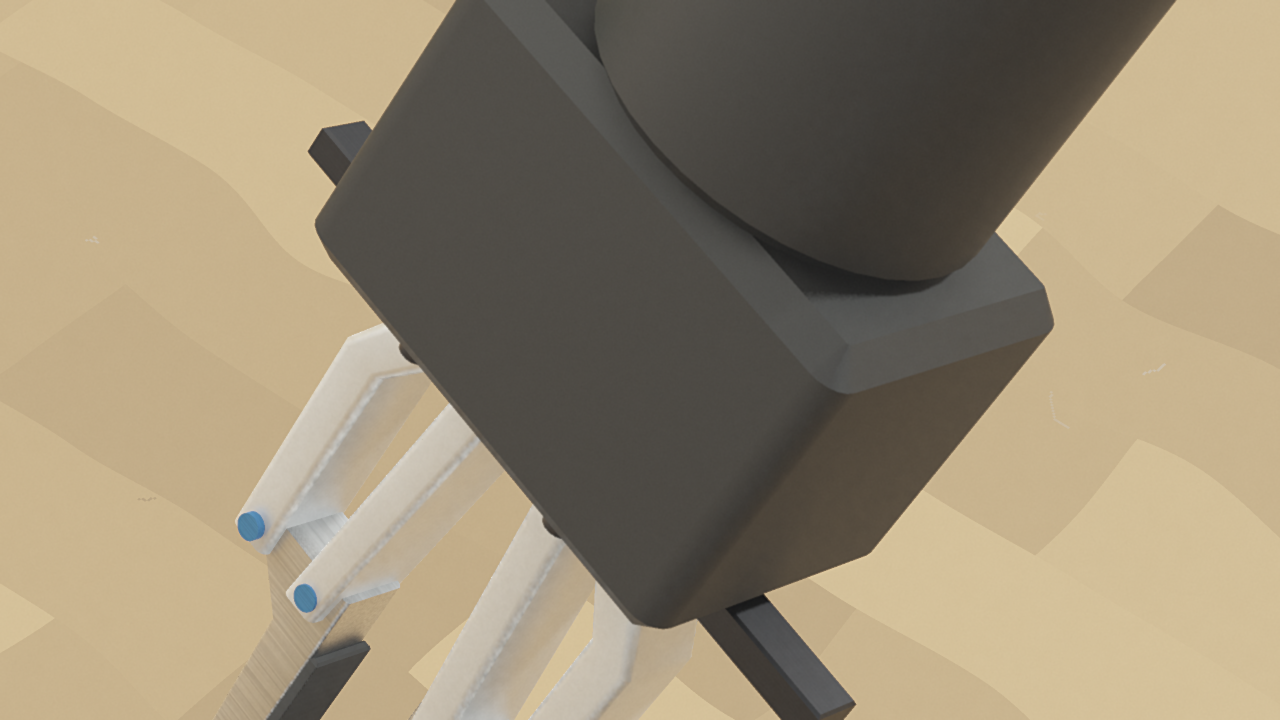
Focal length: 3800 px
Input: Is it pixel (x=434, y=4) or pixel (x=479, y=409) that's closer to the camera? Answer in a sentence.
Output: Out of pixel (x=434, y=4) and pixel (x=479, y=409), closest to the camera is pixel (x=479, y=409).
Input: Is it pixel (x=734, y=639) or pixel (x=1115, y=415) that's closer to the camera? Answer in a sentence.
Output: Out of pixel (x=734, y=639) and pixel (x=1115, y=415), closest to the camera is pixel (x=734, y=639).
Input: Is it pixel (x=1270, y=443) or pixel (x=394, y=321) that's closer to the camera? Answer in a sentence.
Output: Out of pixel (x=1270, y=443) and pixel (x=394, y=321), closest to the camera is pixel (x=394, y=321).
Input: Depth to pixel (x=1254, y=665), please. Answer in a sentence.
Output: Looking through the camera, pixel (x=1254, y=665) is about 964 millimeters away.
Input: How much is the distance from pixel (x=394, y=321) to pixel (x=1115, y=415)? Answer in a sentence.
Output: The 3D distance between pixel (x=394, y=321) and pixel (x=1115, y=415) comes to 508 millimeters.
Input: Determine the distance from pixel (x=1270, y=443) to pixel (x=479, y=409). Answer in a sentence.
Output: In the real scene, pixel (x=1270, y=443) and pixel (x=479, y=409) are separated by 519 millimeters, point to point.
